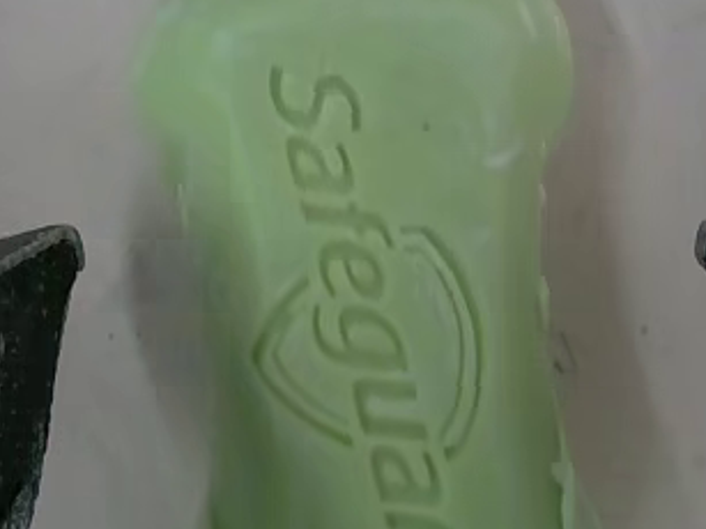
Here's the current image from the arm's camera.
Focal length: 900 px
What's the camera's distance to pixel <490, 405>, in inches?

3.5 in

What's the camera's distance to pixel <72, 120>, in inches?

4.4 in

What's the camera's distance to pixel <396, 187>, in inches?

3.6 in

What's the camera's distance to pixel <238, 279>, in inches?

3.6 in

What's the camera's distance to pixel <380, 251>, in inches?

3.6 in

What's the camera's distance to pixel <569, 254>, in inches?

4.5 in

